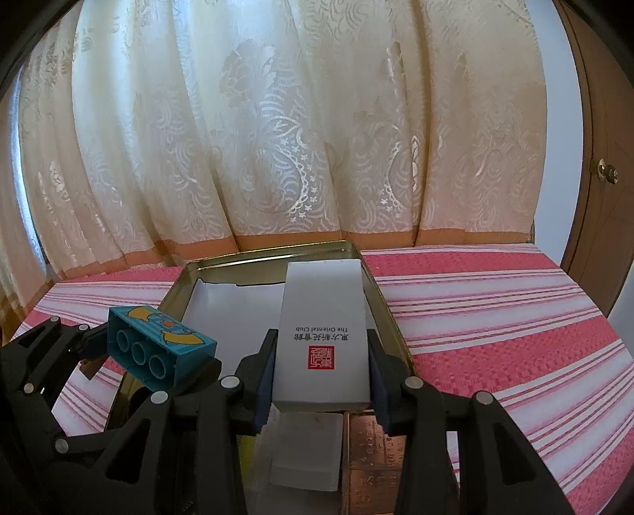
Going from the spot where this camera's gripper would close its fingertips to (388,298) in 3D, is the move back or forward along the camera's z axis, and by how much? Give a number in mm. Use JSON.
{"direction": "forward", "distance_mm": 130}

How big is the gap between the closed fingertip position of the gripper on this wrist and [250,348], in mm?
105

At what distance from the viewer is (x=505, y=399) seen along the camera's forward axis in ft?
0.43

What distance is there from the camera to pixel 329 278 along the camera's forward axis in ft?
0.41

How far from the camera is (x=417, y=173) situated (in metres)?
0.29

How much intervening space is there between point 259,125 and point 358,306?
0.25 m

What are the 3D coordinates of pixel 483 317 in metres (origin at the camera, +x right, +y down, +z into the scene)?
(0.174, 0.048, 0.213)

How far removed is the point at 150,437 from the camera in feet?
0.15

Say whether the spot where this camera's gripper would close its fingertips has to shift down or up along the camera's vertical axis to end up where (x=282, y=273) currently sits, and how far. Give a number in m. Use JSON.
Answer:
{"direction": "up", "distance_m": 0.035}

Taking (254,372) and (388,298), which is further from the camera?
(388,298)

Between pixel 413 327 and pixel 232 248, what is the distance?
27.7 cm

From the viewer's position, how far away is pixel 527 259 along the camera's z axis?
29.3 centimetres

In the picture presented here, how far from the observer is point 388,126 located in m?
0.25

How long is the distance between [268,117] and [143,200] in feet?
0.88

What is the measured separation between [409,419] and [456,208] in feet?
1.08

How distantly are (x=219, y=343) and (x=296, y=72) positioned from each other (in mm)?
302

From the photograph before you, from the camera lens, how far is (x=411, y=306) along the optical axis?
0.24 m

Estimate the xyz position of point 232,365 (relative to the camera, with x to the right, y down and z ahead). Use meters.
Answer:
(-0.076, 0.081, 0.191)

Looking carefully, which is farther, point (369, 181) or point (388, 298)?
point (369, 181)

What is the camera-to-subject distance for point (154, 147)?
0.25 metres

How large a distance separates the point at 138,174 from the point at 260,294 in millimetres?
316

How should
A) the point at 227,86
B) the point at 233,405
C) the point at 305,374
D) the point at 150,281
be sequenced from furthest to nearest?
the point at 150,281 > the point at 227,86 > the point at 305,374 > the point at 233,405

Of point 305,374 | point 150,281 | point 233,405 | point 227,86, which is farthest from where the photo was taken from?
point 150,281

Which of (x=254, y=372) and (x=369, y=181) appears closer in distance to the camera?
(x=254, y=372)

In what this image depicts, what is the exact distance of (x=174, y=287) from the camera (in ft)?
0.74

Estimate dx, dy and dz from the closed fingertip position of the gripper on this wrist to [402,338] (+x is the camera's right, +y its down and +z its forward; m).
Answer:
(0.052, 0.006, 0.015)

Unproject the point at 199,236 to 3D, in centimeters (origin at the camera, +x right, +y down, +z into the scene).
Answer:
(-18.3, -5.5, 34.0)
